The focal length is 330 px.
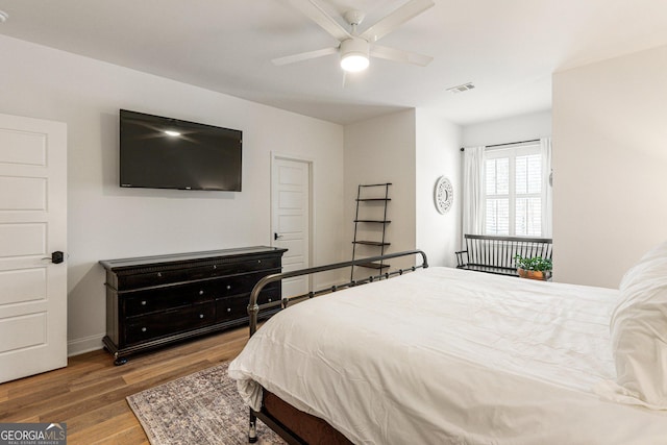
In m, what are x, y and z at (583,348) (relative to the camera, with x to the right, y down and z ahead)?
(0.93, 0.47, 1.23)

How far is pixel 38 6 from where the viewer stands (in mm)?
2283

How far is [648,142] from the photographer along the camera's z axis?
2883 mm

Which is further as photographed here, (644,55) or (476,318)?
(644,55)

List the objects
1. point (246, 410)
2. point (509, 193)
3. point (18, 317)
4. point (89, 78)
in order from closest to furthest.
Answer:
point (246, 410)
point (18, 317)
point (89, 78)
point (509, 193)

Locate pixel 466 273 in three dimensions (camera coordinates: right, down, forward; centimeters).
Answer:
(104, 40, 258)

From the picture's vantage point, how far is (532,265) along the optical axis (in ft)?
13.9

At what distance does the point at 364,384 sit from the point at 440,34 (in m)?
2.65

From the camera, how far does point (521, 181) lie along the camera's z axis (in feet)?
16.3

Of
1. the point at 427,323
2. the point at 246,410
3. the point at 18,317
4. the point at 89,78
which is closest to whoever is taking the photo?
the point at 427,323

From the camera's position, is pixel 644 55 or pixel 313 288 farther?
pixel 313 288

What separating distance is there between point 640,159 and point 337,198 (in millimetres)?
3632

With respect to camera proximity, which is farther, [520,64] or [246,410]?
[520,64]

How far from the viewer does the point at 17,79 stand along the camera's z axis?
107 inches

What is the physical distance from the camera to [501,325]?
4.87ft

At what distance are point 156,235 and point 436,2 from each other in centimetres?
325

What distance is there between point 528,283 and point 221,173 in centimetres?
320

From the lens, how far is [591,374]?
40.5 inches

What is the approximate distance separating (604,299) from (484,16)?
2056 millimetres

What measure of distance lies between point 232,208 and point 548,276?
414 centimetres

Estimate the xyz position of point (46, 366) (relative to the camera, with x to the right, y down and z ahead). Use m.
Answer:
(-2.32, 1.16, 2.65)

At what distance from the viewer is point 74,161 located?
2967 mm

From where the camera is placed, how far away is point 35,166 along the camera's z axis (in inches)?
102
